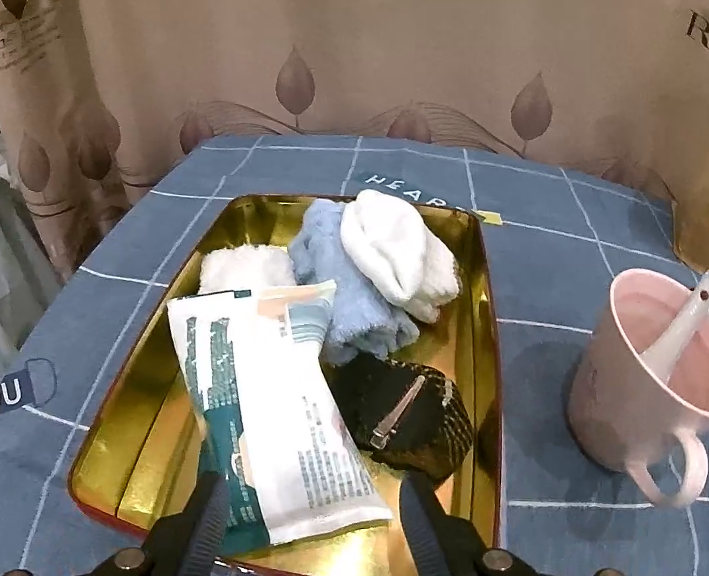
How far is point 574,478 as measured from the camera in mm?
177

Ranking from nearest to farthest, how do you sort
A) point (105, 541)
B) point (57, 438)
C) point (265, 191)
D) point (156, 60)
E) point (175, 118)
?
point (105, 541) → point (57, 438) → point (265, 191) → point (156, 60) → point (175, 118)

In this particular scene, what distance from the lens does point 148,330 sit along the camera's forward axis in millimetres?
191

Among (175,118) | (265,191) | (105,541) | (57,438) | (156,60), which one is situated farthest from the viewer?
(175,118)

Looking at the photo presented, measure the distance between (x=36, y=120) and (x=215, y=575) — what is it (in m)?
0.579

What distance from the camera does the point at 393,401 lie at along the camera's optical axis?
189mm

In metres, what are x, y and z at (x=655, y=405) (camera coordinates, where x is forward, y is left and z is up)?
(0.136, -0.133, -0.042)

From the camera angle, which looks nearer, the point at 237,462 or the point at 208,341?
the point at 237,462

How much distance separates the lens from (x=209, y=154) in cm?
45.4

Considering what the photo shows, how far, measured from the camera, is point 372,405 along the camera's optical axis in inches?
7.41

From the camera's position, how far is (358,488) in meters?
0.156

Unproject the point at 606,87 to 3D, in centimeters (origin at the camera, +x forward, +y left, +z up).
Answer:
(38.1, -30.5, 25.8)

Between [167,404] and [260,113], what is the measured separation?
40.6 centimetres

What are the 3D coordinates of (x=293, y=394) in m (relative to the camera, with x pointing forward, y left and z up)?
(0.166, 0.026, -0.045)

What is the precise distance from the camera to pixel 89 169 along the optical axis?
1.780 ft

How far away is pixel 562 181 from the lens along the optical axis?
0.425 meters

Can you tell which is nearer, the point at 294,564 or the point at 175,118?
the point at 294,564

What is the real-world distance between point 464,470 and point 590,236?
0.278 m

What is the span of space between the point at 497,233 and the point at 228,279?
0.230 meters

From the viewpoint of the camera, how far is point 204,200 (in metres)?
0.371

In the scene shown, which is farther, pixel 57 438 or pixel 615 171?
pixel 615 171

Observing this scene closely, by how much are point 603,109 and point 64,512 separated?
0.633m

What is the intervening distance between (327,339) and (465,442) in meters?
0.087
